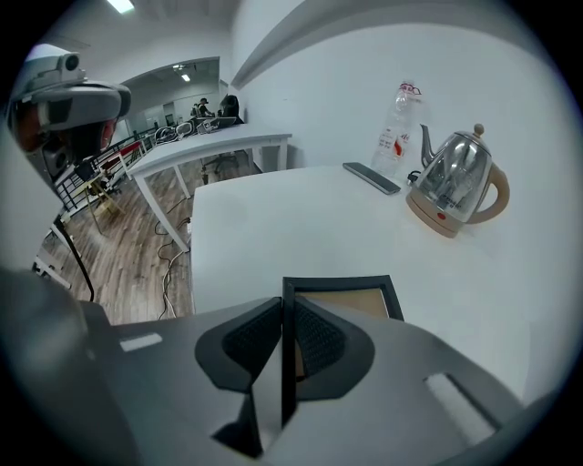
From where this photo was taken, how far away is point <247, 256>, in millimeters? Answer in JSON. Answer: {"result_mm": 159}
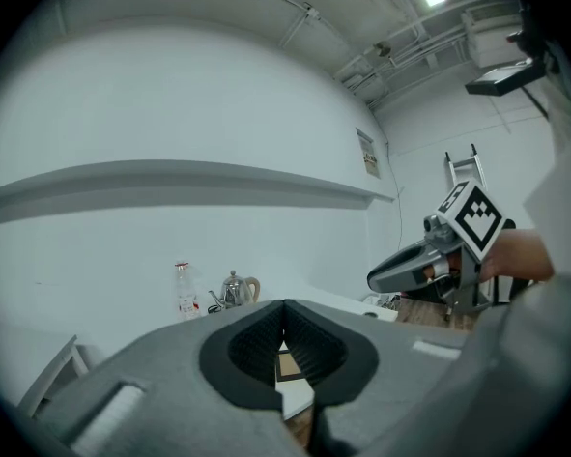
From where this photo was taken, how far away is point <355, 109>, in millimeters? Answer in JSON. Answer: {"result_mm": 1364}
